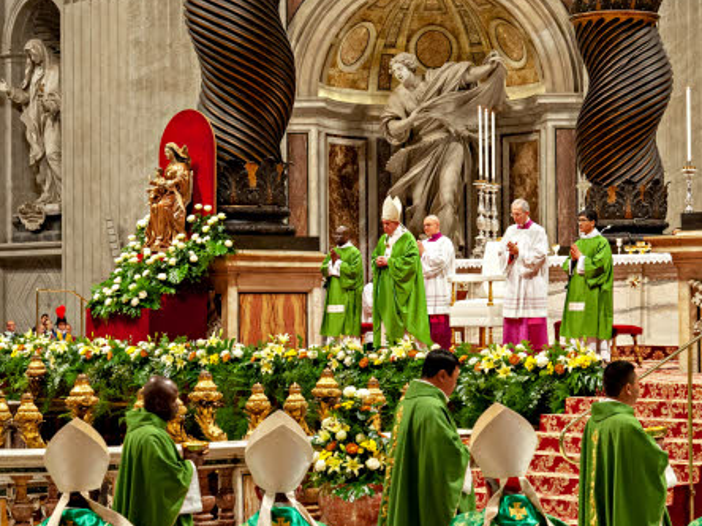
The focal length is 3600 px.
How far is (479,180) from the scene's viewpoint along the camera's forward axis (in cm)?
4357

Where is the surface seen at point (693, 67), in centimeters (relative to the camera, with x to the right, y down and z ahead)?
(399, -229, 4196)

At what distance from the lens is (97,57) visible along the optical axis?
149 ft

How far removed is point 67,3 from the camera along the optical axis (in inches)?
1831

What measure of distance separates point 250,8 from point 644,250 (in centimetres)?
589

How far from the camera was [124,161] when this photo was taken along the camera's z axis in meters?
44.7

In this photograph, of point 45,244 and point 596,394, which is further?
point 45,244

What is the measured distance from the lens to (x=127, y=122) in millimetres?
44679

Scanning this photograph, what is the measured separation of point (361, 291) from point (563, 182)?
44.8ft

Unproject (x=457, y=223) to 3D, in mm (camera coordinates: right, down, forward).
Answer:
(1344, -498, 45295)

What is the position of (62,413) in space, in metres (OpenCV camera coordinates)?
(-2.14, 1.11, 26.63)

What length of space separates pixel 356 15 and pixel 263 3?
17.6 metres

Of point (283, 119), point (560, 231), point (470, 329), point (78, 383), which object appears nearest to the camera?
point (78, 383)

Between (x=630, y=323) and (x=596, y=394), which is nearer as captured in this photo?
(x=596, y=394)

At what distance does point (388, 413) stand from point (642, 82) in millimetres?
12407

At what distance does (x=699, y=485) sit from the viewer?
19.4m

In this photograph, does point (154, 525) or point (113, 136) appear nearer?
point (154, 525)

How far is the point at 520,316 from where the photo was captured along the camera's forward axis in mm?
29302

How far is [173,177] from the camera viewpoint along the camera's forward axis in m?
28.4

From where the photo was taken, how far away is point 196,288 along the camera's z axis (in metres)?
28.2

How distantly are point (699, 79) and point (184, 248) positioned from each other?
49.3 feet

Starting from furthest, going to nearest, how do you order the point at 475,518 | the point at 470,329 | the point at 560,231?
the point at 560,231 > the point at 470,329 > the point at 475,518

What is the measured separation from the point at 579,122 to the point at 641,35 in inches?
50.1
